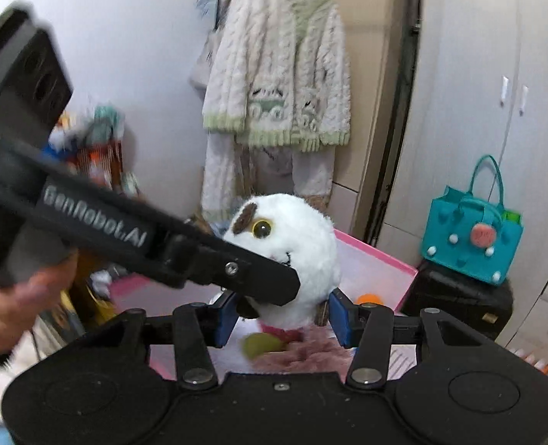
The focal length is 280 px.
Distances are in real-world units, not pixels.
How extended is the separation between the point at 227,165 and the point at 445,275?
0.794 meters

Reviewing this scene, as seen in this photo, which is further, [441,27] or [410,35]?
[410,35]

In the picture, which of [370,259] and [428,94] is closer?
[370,259]

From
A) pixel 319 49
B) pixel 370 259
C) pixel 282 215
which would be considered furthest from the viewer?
pixel 319 49

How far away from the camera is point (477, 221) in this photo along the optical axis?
0.654 meters

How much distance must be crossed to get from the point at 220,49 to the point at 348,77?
0.492 metres

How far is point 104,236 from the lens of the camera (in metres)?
0.064

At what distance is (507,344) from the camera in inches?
30.70

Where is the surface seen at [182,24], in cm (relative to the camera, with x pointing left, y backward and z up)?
(45.1, -110.5, 97.2)

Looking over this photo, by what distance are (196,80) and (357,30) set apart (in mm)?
791

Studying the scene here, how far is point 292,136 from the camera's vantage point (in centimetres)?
97.6

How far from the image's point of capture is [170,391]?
0.050 metres

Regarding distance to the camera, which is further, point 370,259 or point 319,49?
point 319,49

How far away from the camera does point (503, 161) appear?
68.5 centimetres

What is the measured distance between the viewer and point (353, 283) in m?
0.385

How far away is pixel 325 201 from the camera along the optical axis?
4.281ft

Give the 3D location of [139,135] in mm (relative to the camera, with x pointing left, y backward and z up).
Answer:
(661, -1247, 430)

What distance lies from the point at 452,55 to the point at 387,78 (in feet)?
1.096

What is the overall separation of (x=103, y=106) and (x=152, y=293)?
1088mm

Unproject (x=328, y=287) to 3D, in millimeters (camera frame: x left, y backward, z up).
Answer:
(-25, -130, -30)

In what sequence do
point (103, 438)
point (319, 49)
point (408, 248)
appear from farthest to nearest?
1. point (408, 248)
2. point (319, 49)
3. point (103, 438)

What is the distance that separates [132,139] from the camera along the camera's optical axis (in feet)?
4.041

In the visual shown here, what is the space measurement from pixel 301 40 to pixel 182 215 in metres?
1.149
